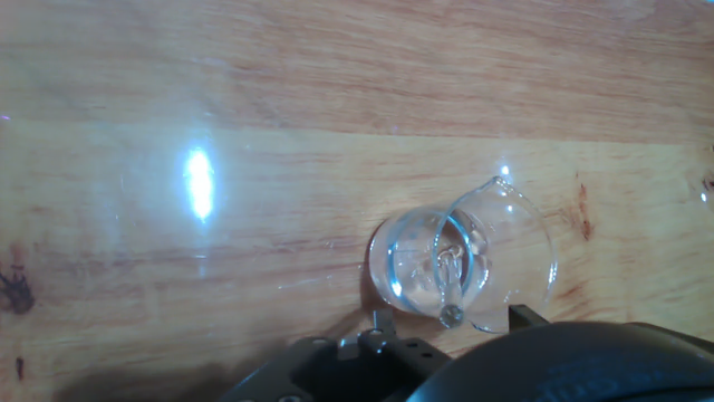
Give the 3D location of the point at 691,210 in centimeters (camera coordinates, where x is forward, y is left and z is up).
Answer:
(52.4, -33.8, -0.8)

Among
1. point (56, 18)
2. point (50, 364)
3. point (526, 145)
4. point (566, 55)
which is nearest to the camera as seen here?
point (50, 364)

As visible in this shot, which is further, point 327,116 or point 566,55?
point 566,55

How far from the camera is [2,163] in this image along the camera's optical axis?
305mm

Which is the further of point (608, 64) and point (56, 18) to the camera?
point (608, 64)

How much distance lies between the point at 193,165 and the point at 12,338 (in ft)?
0.482

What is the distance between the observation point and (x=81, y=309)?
31.1 cm

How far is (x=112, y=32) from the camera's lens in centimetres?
33.7

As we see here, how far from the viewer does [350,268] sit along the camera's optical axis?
379mm

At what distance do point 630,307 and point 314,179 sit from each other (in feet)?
1.074

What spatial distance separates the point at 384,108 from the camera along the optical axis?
1.331 ft

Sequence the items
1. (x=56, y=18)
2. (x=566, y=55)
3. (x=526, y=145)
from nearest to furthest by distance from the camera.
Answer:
(x=56, y=18)
(x=526, y=145)
(x=566, y=55)

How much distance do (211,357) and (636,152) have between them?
43.5 cm

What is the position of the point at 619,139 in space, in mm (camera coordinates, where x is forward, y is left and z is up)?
(497, -251, 63)

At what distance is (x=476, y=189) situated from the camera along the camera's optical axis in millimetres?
408

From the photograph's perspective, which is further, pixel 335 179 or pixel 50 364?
pixel 335 179

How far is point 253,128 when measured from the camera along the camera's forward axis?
0.364 meters

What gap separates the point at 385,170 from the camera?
0.400 m

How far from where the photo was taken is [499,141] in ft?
1.456

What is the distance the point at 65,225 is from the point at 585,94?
17.68 inches

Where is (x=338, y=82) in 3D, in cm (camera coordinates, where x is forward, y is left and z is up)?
(39.4, 2.0, 9.4)

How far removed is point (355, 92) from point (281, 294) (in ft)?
0.543

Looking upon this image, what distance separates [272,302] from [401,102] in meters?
0.188
